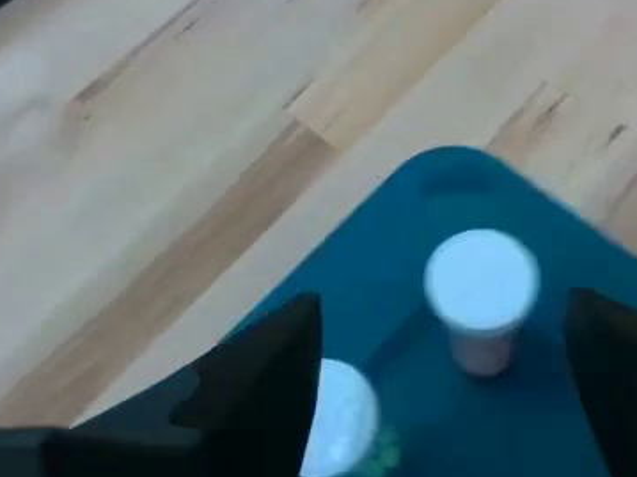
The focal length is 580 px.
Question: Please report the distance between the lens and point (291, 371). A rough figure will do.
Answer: 0.09m

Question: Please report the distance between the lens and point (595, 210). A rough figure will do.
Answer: 0.20m

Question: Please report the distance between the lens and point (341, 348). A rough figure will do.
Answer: 0.18m

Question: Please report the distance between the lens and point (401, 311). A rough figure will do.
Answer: 0.19m

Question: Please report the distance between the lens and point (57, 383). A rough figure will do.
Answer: 0.23m

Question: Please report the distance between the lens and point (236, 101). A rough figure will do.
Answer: 0.27m

